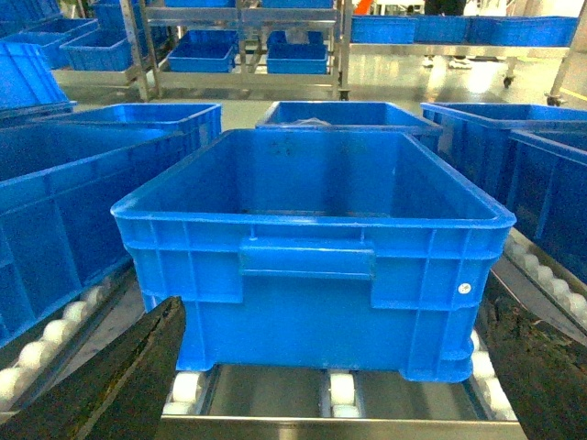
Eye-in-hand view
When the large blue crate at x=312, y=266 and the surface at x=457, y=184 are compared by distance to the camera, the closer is the large blue crate at x=312, y=266.
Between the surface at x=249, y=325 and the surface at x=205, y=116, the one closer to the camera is the surface at x=249, y=325.
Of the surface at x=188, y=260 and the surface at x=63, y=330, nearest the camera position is the surface at x=188, y=260.
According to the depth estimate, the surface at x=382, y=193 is 26.6 inches from the camera.
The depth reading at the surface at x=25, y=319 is 15.1 inches.
